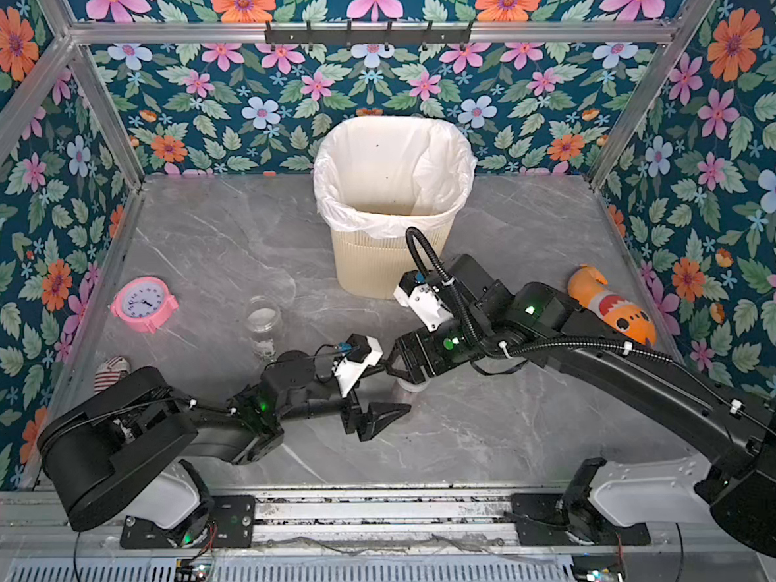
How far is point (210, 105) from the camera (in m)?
1.10
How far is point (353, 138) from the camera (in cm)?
92.3
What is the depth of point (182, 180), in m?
1.25
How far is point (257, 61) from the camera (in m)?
1.01
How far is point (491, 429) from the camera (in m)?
0.85
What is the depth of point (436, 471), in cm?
80.5
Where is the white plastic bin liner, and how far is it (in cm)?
(390, 176), 98.4 cm
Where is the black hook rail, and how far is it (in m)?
(307, 35), 0.934 m
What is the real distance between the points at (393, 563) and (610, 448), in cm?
41.2
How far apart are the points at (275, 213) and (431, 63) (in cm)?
48.8
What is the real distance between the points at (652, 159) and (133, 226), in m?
1.19
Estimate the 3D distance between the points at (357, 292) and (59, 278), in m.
0.60
